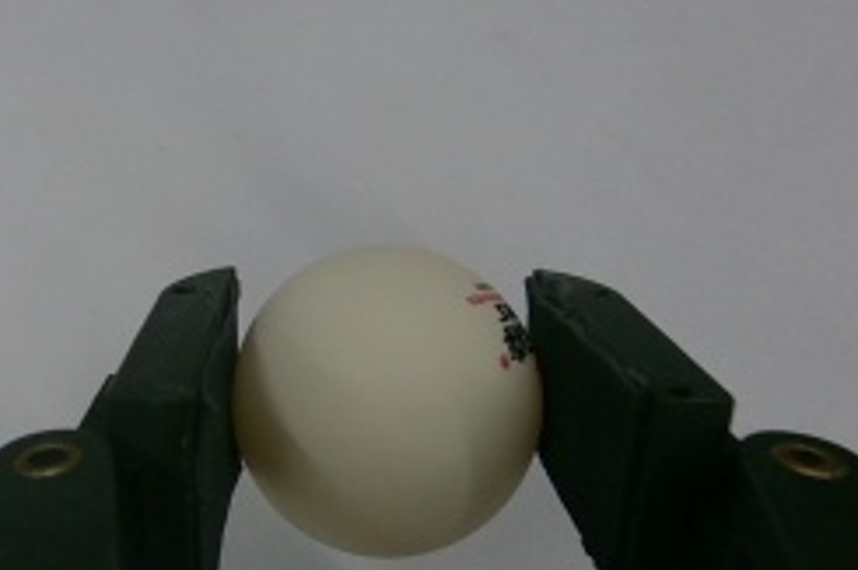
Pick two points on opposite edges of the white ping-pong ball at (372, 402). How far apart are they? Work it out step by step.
Real span ≈ 3.7 cm
Endpoints: (236, 402), (541, 402)
Apparent span = 541 − 236 = 305 px
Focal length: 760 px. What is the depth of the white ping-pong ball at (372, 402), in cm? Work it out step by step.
Depth = focal length × real span ÷ apparent span = 760 × 3.7 ÷ 305 = 9.2 cm
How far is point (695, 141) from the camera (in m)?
0.21
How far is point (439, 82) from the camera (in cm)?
21.4
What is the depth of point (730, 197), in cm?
20.6
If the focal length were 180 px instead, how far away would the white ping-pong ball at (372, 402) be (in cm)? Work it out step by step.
Depth = focal length × real span ÷ apparent span = 180 × 3.7 ÷ 305 = 2.2 cm
